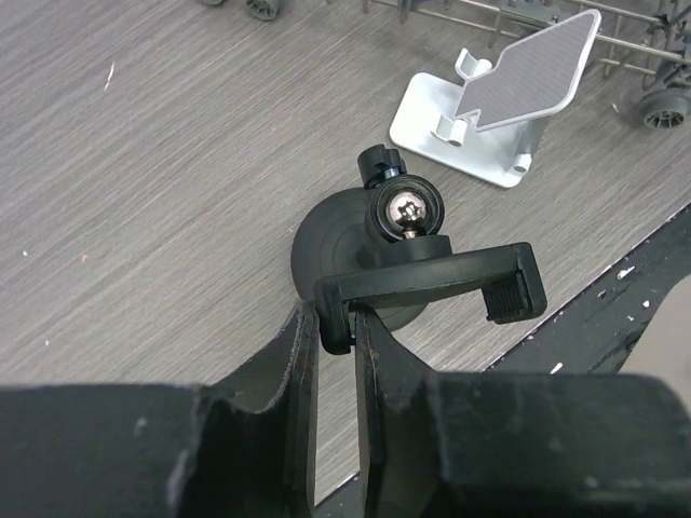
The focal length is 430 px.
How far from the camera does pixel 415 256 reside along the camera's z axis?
5.54 inches

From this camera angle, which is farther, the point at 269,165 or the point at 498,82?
the point at 269,165

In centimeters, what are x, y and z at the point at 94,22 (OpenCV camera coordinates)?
(-21.5, -20.4, 35.7)

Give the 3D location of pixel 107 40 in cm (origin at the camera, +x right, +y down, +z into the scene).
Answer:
(-20.2, -18.7, 35.4)

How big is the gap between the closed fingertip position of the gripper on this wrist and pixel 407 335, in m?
0.182

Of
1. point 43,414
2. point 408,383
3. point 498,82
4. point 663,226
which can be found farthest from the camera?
point 663,226

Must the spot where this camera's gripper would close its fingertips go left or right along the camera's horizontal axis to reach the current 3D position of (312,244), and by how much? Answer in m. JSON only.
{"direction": "left", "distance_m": 0.022}

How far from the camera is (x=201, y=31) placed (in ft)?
1.167

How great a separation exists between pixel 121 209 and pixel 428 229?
0.911ft

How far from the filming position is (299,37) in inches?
13.98

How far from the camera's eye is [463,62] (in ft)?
0.974

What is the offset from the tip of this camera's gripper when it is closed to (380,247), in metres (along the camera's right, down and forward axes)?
(0.016, -0.023, 0.005)

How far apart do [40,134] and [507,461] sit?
0.424 m

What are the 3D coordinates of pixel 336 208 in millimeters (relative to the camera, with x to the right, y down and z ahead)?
(-8, -40, 326)

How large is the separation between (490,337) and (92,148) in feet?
1.146

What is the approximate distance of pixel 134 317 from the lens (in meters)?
0.321

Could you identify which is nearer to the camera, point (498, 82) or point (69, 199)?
point (498, 82)

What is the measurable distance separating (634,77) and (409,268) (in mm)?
346

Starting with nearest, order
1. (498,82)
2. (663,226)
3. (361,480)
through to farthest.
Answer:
(498,82)
(361,480)
(663,226)

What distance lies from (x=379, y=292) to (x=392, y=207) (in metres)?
0.034

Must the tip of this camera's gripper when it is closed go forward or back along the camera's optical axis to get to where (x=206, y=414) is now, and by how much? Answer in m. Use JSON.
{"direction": "back", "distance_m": 0.115}

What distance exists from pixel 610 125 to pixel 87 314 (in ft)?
1.451

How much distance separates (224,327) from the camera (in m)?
0.320

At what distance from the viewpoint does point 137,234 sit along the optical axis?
0.330m

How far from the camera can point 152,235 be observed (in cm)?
33.0

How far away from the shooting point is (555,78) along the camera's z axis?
22.9cm
